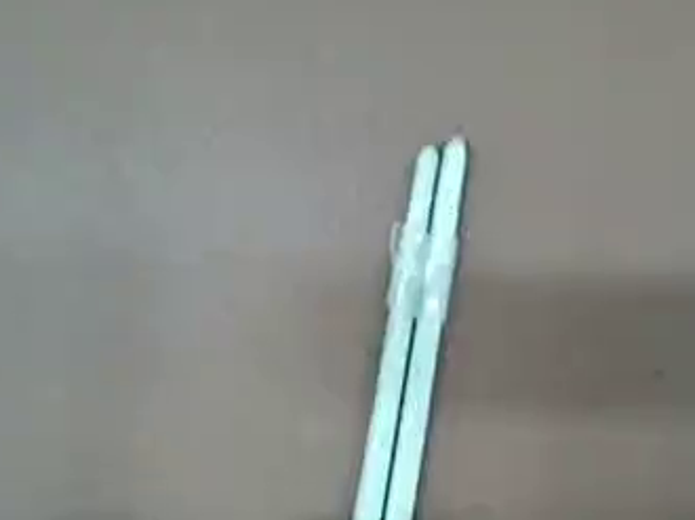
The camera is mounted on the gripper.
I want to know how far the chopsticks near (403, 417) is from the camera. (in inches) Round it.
7
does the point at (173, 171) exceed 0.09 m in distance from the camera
Yes.
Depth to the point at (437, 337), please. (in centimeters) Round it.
19
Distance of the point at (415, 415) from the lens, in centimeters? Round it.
19
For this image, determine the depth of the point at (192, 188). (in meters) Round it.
0.20
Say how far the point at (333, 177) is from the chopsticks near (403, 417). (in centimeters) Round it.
6
